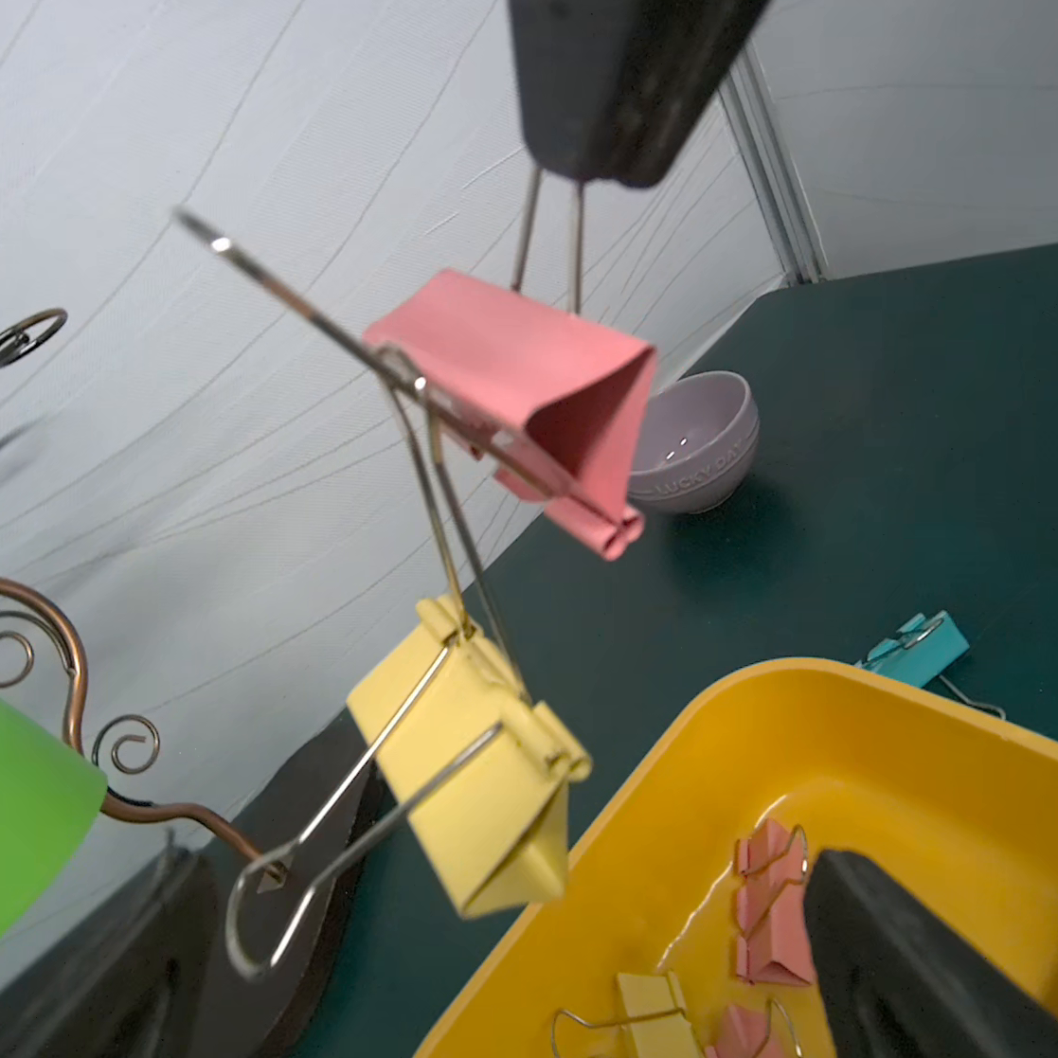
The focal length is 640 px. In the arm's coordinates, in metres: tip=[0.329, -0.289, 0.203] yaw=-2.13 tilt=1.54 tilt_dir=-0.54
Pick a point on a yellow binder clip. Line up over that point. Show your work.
Yellow binder clip: pixel (475, 774)
Where the gripper would land: (511, 886)
Offset right in the image ≈ 0.001 m
Offset up in the image ≈ 0.009 m
Image right, in the arm's axes = (cos(yaw), sin(yaw)) = (cos(-2.13), sin(-2.13)) = (-0.531, -0.848)
Image up, in the arm's axes = (-sin(yaw), cos(yaw)) = (0.848, -0.531)
Move = offset right · image right + offset up · image up = 0.001 · (-0.531, -0.848) + 0.009 · (0.848, -0.531) = (0.007, -0.006) m
New position = tip + move = (0.329, -0.289) + (0.007, -0.006) = (0.336, -0.295) m
Length of the move = √(0.007² + (-0.006)²) = 0.009 m
Already lined up (within 0.02 m)? 0.009 < 0.02, so yes
